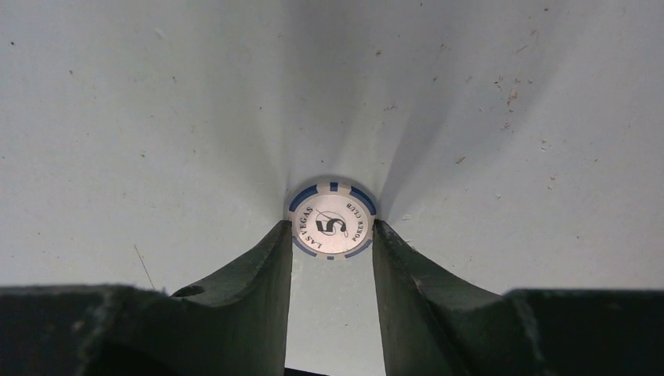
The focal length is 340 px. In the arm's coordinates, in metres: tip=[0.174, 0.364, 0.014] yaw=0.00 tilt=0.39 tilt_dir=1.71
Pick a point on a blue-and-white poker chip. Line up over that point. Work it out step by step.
Blue-and-white poker chip: at (330, 209)
Going straight down, the gripper lands at: (333, 228)
Error right in the picture ≈ -0.001 m
Error up in the picture ≈ 0.011 m
Picture right, in the arm's axes = (cos(yaw), sin(yaw)) = (cos(0.00), sin(0.00)) = (1.000, 0.000)
Picture up, in the arm's axes = (-sin(yaw), cos(yaw)) = (0.000, 1.000)
Move = error right × picture right + error up × picture up = -0.001 × (1.000, 0.000) + 0.011 × (0.000, 1.000) = (-0.001, 0.011) m
Goal = tip + move = (0.174, 0.364) + (-0.001, 0.011) = (0.173, 0.375) m
Length of the move = √((-0.001)² + 0.011²) = 0.011 m
Lined up to begin with (within 0.02 m)? 0.011 < 0.02, so yes
